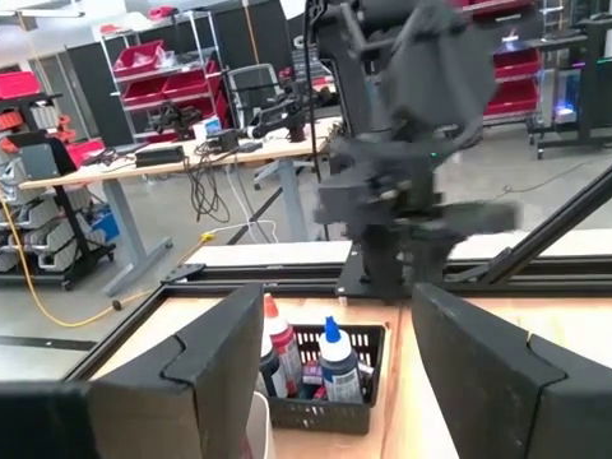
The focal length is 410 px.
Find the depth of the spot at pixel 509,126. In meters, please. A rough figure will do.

4.2 m

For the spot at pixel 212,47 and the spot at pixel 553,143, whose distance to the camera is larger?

the spot at pixel 212,47

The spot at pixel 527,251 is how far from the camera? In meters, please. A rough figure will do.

0.5 m

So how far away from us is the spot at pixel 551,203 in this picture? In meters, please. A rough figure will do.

2.7 m

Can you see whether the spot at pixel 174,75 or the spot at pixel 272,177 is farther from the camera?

the spot at pixel 174,75

